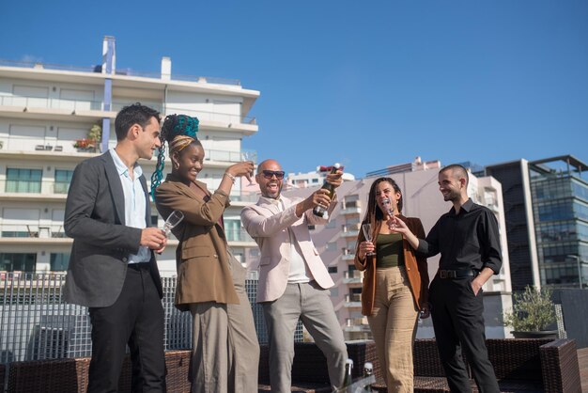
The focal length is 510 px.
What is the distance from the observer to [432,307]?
3.73 metres

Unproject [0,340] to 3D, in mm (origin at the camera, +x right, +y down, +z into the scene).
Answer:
(-2649, 1301, 4617)

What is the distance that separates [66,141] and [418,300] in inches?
1380

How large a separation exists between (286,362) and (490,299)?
8762mm

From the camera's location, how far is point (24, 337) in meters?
4.81

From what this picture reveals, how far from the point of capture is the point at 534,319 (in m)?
8.30

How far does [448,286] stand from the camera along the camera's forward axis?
3.63 meters

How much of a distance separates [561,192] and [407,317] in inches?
3072

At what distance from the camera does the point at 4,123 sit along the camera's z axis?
33.5m

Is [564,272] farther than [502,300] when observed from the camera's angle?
Yes

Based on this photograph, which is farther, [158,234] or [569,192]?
[569,192]

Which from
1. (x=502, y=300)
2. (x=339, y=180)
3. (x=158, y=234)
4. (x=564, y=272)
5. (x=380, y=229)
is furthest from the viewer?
(x=564, y=272)

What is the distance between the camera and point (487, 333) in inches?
395

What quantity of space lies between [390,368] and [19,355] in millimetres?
3422

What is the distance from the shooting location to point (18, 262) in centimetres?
3169

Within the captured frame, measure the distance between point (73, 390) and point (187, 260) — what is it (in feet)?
5.93

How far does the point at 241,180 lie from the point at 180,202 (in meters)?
34.2

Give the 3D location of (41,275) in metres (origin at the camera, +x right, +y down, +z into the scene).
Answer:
(-2.61, 0.81, 5.29)

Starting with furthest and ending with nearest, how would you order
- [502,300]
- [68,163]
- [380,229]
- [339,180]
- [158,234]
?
[68,163] > [502,300] > [380,229] > [339,180] > [158,234]

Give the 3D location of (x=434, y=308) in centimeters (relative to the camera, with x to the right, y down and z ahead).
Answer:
(102, 81, 370)

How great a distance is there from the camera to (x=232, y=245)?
34750mm

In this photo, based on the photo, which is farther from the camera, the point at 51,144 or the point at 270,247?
the point at 51,144

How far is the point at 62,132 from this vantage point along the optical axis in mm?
34406
